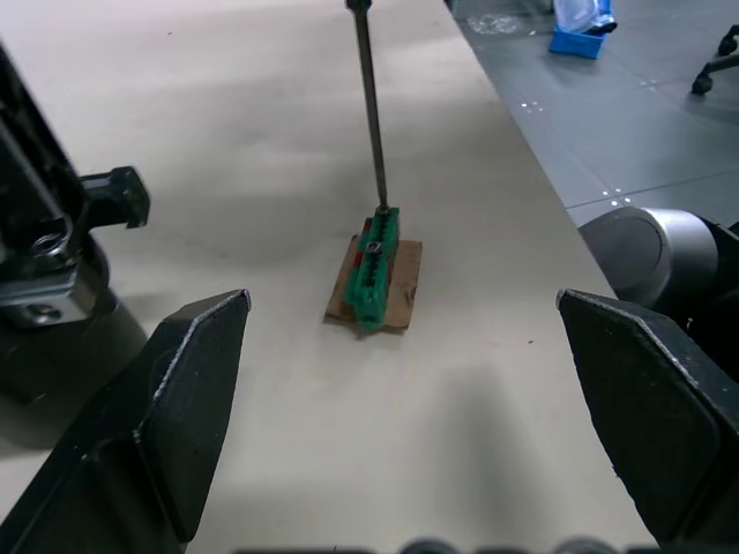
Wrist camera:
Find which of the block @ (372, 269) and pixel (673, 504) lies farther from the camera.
the block @ (372, 269)
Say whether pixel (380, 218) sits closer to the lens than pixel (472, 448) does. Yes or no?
no
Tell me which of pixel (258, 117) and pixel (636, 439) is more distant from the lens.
pixel (258, 117)
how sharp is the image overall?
A bit soft and grainy
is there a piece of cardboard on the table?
Yes, there is.
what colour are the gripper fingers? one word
Black
